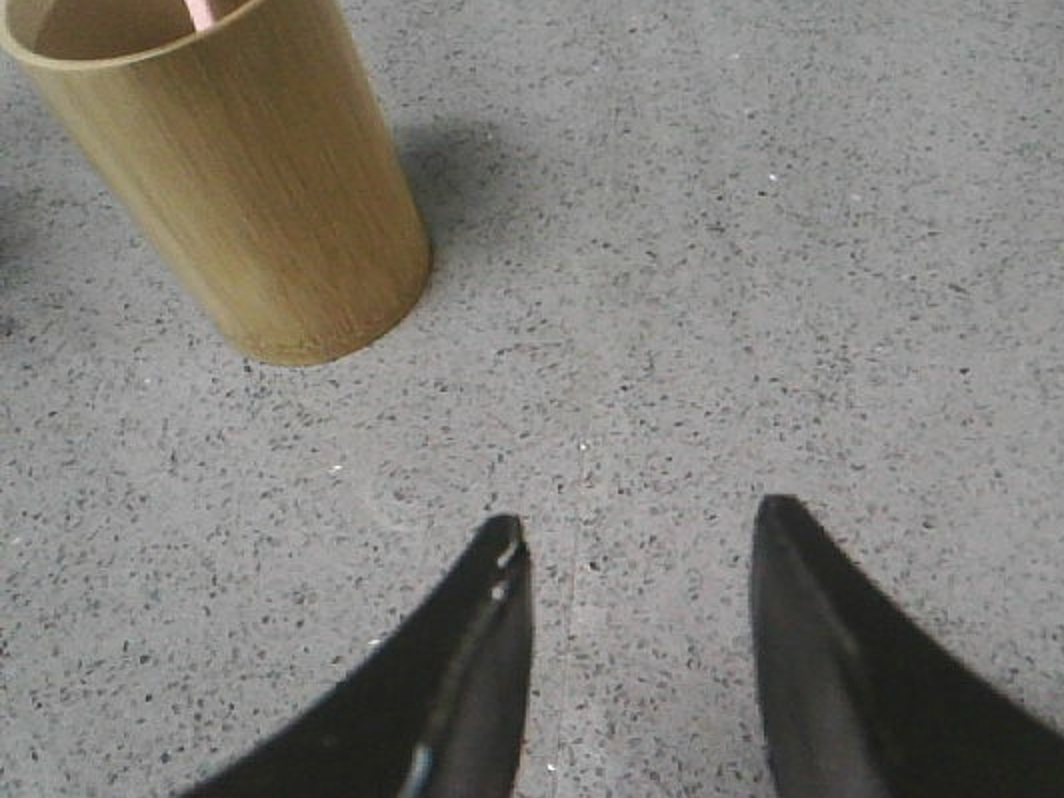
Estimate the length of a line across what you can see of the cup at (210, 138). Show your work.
Real size ~ 7.7 cm
Edges: (124, 204), (349, 34)
Size in pixels = sqrt((349 - 124)**2 + (204 - 34)**2) = 282 px
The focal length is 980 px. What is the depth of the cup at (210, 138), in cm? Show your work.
Depth = focal length * real size / size in pixels = 980 * 7.7 / 282 = 26.8 cm
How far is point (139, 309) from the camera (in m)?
0.36
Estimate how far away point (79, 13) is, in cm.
27.8
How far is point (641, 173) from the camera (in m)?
0.38
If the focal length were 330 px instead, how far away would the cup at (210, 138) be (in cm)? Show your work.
Depth = focal length * real size / size in pixels = 330 * 7.7 / 282 = 9.0 cm
